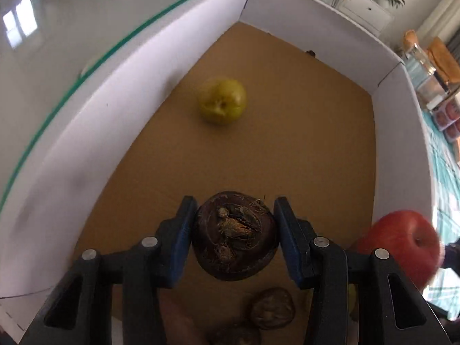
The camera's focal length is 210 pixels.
Can you tell me if the green-yellow pear at (222,101) is too wide for a gripper that opens to 19 mm? (Y/N)
Y
Which side of the image would the white-walled box at (134,113) move toward on its way to the dark brown mangosteen at (235,235), the left or the right?
right
Looking at the picture, is the white-walled box at (134,113) down or up from the dark brown mangosteen at (235,235)? Just say which.
up
